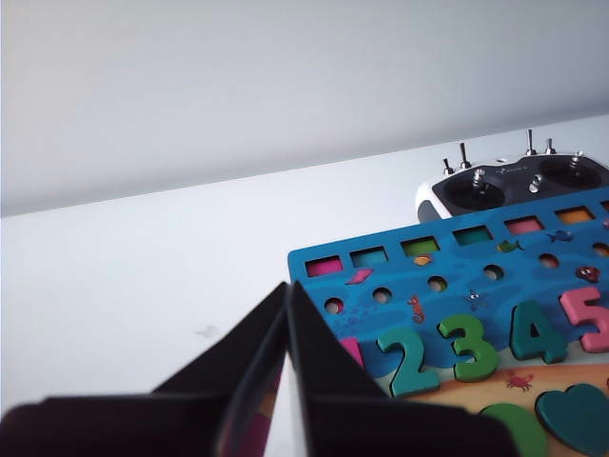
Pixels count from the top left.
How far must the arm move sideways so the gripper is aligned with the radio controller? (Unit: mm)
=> right 169 millimeters
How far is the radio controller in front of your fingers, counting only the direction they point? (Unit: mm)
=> 243 millimeters
